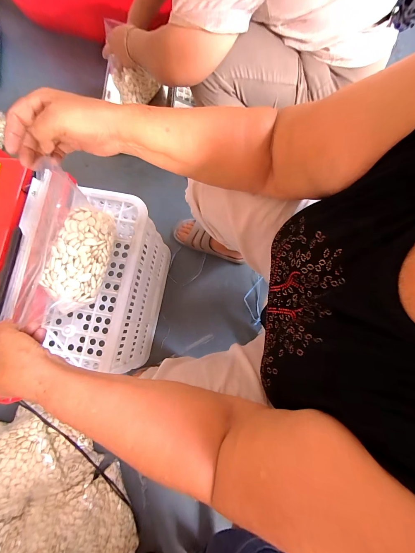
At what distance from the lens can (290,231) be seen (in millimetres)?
333

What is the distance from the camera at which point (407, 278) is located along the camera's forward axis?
184 mm

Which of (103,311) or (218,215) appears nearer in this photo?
(218,215)

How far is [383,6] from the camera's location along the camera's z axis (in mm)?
487

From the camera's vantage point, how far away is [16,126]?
291mm

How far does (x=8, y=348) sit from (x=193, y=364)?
255 mm

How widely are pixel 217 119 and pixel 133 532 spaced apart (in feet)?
3.106

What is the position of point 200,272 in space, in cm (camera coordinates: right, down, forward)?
(-2.3, -1.0, 82.2)

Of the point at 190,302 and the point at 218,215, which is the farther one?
the point at 190,302

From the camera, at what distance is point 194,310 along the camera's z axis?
2.640 ft

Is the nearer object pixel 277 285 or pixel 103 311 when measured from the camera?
pixel 277 285

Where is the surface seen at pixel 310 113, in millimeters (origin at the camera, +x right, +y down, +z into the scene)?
(115, -181, 279)

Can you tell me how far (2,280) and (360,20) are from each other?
2.676 ft

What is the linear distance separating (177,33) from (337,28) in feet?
1.020

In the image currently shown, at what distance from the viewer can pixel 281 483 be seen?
0.193 m

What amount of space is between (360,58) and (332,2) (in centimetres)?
14.2

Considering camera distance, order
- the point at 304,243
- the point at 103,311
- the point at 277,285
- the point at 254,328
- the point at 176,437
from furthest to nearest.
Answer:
the point at 254,328
the point at 103,311
the point at 277,285
the point at 304,243
the point at 176,437

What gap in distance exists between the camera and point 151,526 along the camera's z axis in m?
0.693

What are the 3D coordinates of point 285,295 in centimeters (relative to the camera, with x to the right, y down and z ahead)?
(10.5, 2.6, 33.6)

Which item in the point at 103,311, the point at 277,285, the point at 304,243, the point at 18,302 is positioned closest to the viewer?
the point at 304,243

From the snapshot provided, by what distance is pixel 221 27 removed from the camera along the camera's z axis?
0.421 metres

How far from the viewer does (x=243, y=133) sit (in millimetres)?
321

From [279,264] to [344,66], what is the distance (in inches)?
20.79
